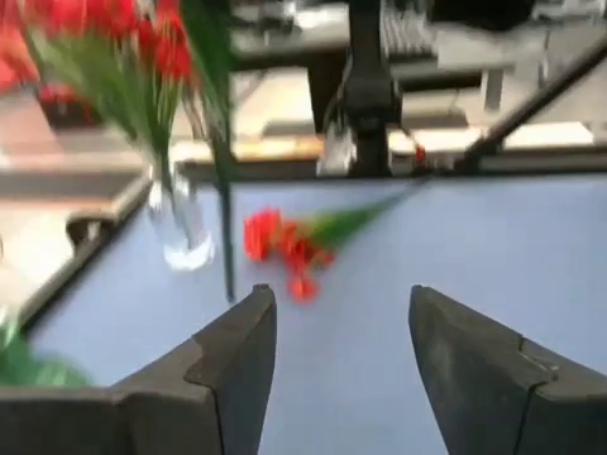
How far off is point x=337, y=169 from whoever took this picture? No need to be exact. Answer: 0.64m
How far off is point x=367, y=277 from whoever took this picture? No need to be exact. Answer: 0.46m
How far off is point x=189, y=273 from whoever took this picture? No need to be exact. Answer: 0.51m
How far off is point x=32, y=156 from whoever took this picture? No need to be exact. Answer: 3.32m
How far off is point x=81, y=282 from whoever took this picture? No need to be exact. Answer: 0.52m
